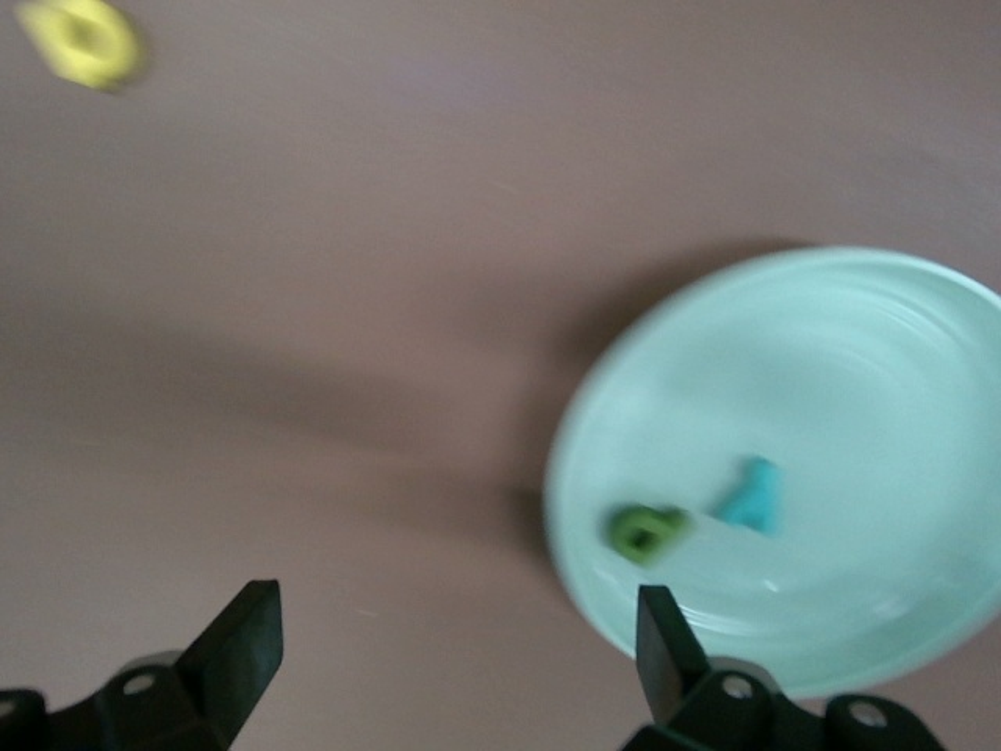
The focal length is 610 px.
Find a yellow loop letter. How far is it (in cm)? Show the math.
Pixel: (86, 39)
Opposite edges: (35, 46), (146, 46)
Apparent size = 146 - 35 = 111 px
Actual size ≈ 3.9 cm
Depth = focal length * actual size / apparent size = 610 * 3.9 / 111 = 21.4 cm
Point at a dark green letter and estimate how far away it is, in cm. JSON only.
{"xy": [648, 532], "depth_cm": 26.5}
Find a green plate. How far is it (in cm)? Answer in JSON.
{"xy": [876, 329], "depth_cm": 23.3}
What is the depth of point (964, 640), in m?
0.284
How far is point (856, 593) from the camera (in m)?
0.272
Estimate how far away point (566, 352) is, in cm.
24.5
